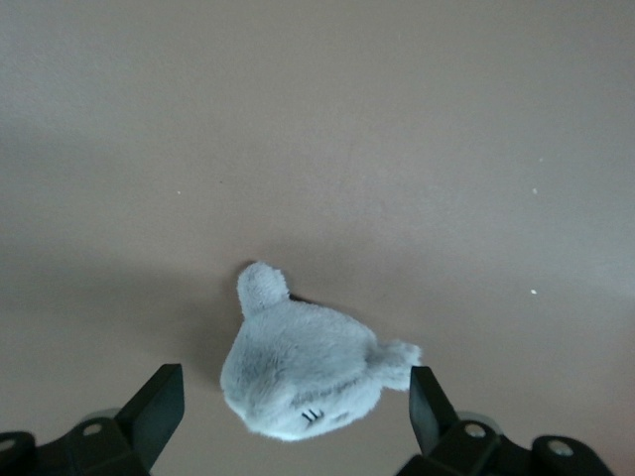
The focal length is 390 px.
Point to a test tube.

No test tube in view, so I can't say.

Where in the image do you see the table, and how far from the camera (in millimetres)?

(298, 149), 243 mm

